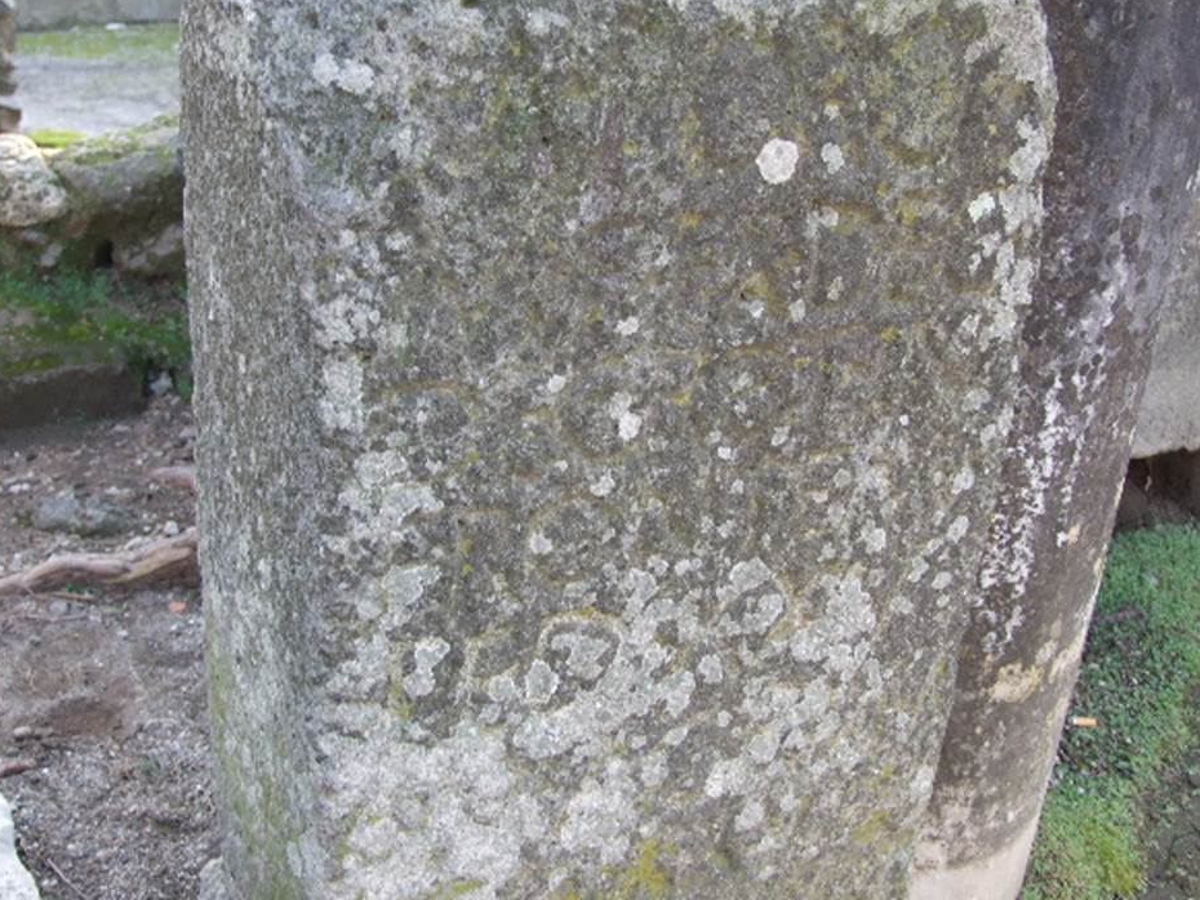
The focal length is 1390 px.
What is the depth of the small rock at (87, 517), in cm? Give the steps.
Edge pixels: (30, 510), (133, 525)
Actual size ≈ 25.5 cm
Apparent size = √((133 - 30)² + (525 - 510)²) = 104 px
Distance from the camera = focal length · actual size / apparent size = 1390 · 25.5 / 104 = 340.8 cm
